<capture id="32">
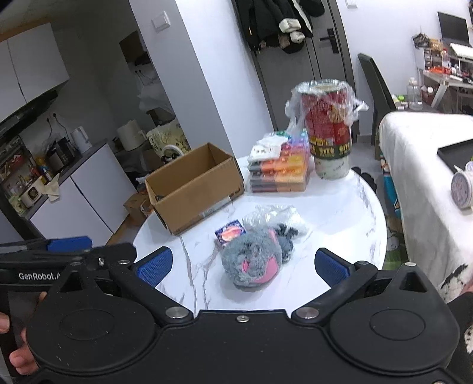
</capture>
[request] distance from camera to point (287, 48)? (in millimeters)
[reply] 1409
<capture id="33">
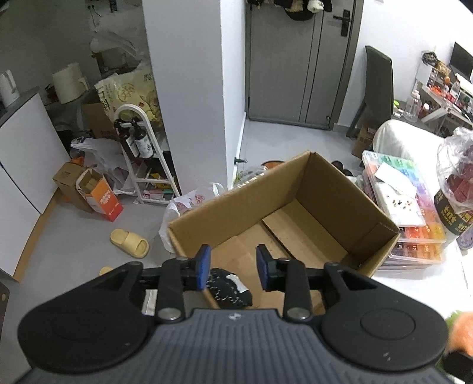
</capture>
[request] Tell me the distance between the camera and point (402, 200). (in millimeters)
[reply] 259
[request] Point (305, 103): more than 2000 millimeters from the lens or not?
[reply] no
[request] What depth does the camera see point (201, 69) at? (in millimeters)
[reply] 623
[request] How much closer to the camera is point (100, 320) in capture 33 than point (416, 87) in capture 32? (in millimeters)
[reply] 965
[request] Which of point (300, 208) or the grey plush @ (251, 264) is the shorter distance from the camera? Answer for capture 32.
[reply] grey plush @ (251, 264)
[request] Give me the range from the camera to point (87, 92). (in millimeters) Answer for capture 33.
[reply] 1141
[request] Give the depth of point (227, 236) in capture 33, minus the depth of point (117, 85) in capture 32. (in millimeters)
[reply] -1626
